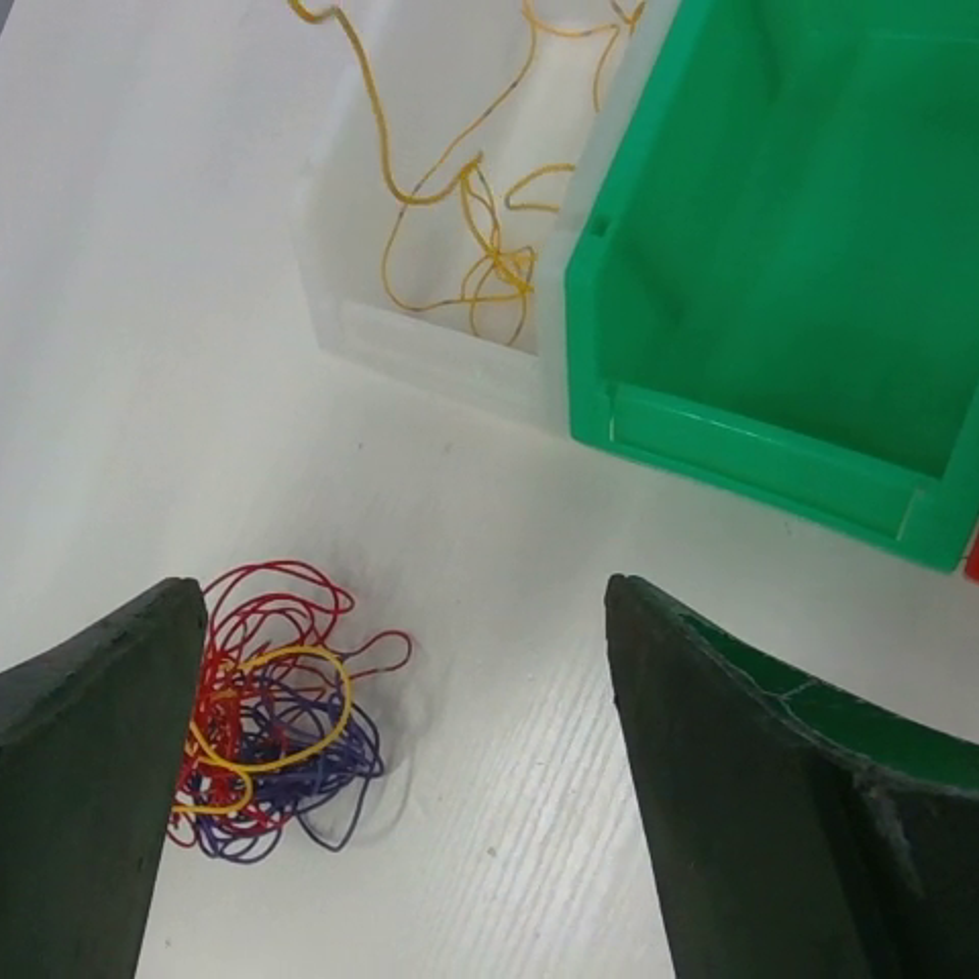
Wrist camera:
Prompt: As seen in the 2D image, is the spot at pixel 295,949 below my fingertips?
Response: Yes.

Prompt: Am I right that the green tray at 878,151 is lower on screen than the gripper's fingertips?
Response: No.

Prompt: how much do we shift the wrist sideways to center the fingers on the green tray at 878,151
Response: Roughly 6 inches to the right.

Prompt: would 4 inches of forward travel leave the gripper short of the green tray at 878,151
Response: yes

